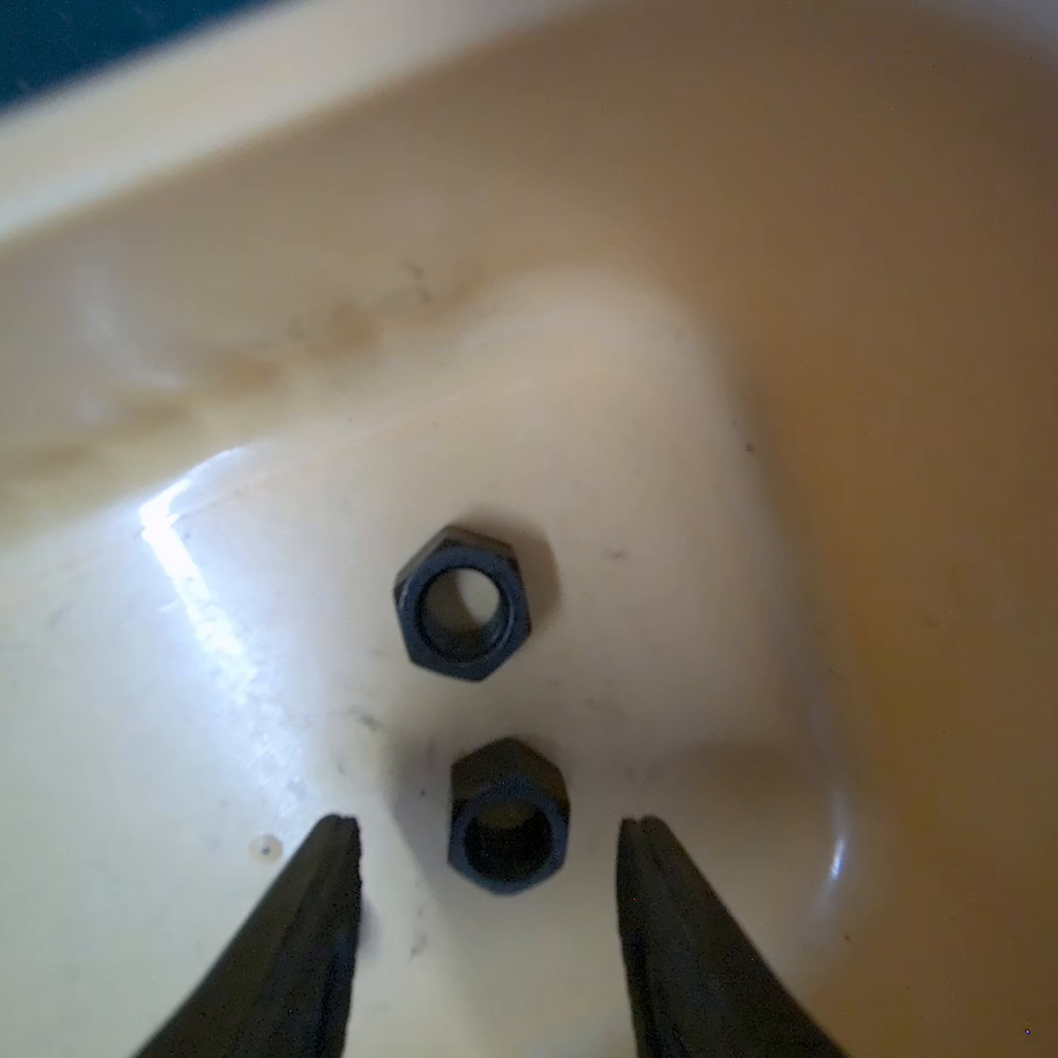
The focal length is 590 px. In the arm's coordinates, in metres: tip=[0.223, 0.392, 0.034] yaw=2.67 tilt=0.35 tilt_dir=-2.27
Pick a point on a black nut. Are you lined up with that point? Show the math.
Black nut: at (505, 822)
Where the gripper would land: (466, 828)
Gap right in the picture ≈ 0.008 m
Gap up in the picture ≈ -0.003 m
Picture right, in the arm's axes = (cos(yaw), sin(yaw)) = (cos(2.67), sin(2.67)) = (-0.891, 0.454)
Picture up, in the arm's axes = (-sin(yaw), cos(yaw)) = (-0.454, -0.891)
Move = gap right * picture right + gap up * picture up = 0.008 * (-0.891, 0.454) + (-0.003) * (-0.454, -0.891) = (-0.006, 0.006) m
Target = tip + move = (0.223, 0.392) + (-0.006, 0.006) = (0.217, 0.398) m
Length of the move = sqrt((-0.006)^2 + 0.006^2) = 0.008 m
Lined up (within 0.02 m)? 0.008 < 0.02, so yes
